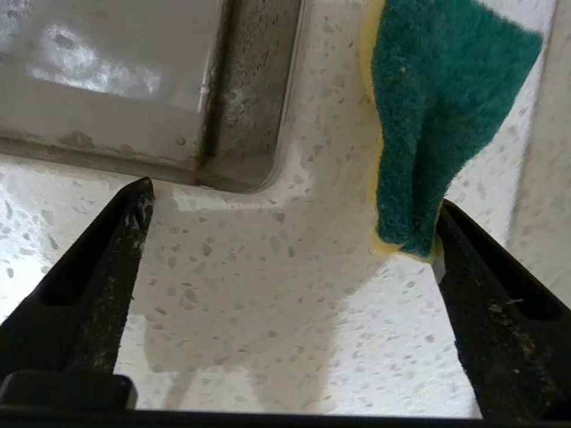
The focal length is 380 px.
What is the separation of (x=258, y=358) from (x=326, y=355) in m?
0.026

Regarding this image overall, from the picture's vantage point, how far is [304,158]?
134 mm

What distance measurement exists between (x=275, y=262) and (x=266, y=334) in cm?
2.6

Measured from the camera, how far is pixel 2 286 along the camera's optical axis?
0.110 metres

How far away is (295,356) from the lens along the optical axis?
0.140 metres

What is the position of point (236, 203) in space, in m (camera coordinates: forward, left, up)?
(0.128, 0.017, 0.004)

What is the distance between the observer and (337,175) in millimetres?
138

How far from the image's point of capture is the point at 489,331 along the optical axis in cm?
8.6

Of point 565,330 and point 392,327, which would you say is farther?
point 392,327

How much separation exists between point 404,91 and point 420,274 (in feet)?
0.240

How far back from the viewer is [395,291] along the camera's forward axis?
149 mm

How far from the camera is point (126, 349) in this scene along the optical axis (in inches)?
4.82

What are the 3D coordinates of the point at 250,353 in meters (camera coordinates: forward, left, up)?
(0.134, 0.012, -0.049)

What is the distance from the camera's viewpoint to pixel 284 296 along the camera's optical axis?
0.136 meters

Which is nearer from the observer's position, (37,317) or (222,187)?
(37,317)

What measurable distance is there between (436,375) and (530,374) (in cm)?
9.5
